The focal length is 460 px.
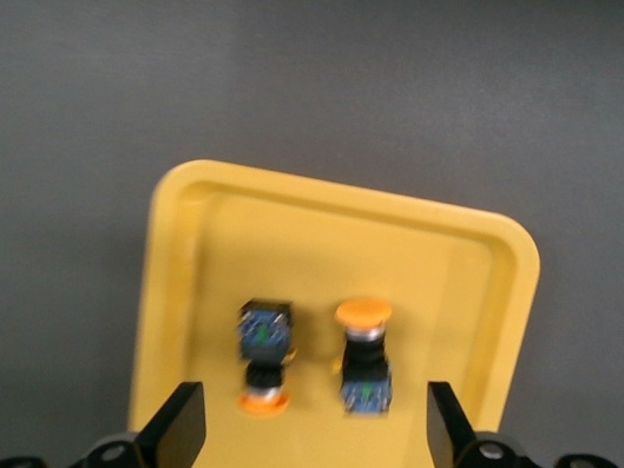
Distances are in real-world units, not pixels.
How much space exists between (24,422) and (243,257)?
0.830 ft

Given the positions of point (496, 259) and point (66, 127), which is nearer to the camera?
point (496, 259)

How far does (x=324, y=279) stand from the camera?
34.5 centimetres

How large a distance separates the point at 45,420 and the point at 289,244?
270mm

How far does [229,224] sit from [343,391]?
0.148m

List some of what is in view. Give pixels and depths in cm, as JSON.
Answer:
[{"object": "tray", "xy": [451, 265], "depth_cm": 32.9}]

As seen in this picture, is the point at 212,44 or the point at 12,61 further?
the point at 12,61

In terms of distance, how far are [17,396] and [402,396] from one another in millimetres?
330

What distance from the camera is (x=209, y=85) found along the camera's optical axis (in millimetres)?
340

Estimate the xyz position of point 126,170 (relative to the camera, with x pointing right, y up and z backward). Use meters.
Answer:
(-0.142, 0.049, -0.359)

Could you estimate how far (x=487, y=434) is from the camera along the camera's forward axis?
0.419 ft

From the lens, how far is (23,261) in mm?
383

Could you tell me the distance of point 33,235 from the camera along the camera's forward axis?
37.8 centimetres

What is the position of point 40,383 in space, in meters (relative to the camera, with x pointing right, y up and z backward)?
(-0.231, -0.128, -0.397)

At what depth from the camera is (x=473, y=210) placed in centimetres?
29.7

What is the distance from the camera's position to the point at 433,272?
0.332 meters

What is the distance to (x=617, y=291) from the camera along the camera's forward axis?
31.5cm
